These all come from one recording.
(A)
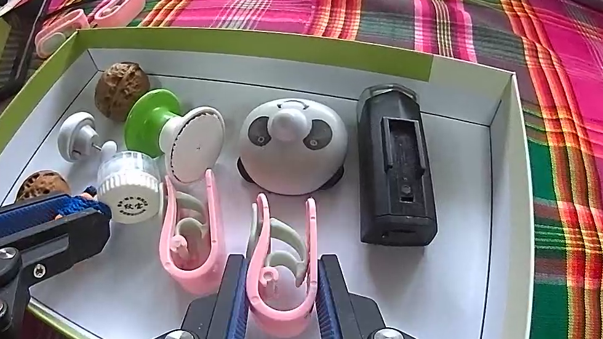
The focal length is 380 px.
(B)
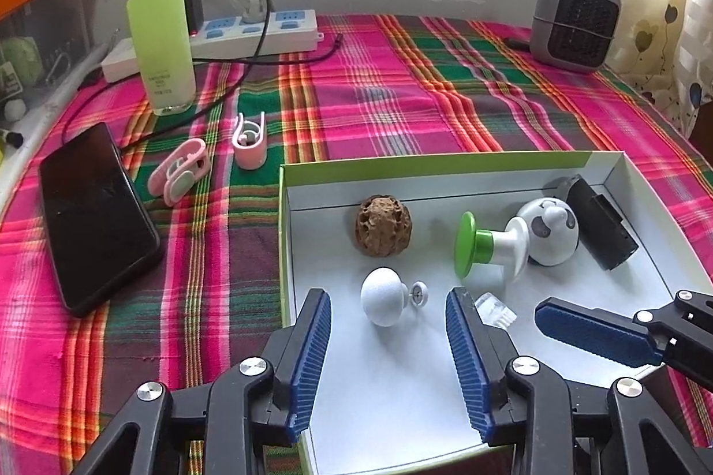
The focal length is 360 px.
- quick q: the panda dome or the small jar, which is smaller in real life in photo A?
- The small jar.
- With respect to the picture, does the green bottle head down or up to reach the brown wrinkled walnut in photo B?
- Down.
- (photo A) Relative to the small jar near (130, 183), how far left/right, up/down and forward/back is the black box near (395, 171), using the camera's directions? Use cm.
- 9.7 cm right, 0.4 cm up, 0.5 cm back.
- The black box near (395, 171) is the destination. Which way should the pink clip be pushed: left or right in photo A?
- Right.
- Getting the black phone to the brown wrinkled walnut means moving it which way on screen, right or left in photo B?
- Right.
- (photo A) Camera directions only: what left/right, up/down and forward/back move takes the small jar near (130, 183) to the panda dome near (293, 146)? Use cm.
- 6.1 cm right, 1.4 cm up, 1.1 cm forward.
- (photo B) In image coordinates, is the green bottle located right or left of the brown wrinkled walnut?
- Left.
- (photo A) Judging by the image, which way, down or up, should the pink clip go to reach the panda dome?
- Up.
